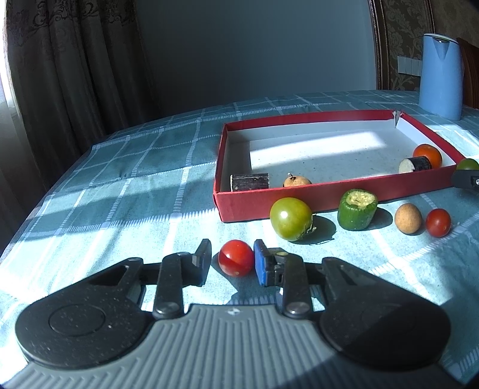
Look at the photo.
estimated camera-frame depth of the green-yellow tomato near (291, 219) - 0.16 m
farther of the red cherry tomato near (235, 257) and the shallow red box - the shallow red box
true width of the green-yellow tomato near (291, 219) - 0.03 m
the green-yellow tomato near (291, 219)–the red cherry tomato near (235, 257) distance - 0.05 m
